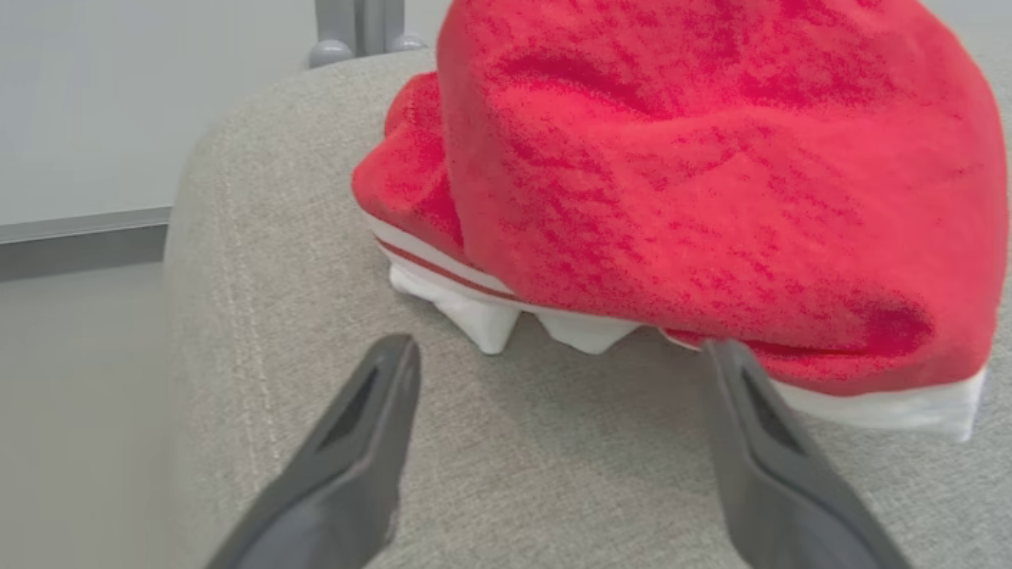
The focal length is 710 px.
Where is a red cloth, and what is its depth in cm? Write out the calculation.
Position in the image: (695, 145)
Endpoints: (453, 0), (1007, 213)
Size in pixels = √((1007 - 453)² + (213 - 0)²) = 594 px
Real size ≈ 13.3 cm
Distance = focal length · real size / size in pixels = 710 · 13.3 / 594 = 15.9 cm
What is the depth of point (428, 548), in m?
0.187
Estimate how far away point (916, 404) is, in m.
0.154
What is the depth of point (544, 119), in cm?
15.2
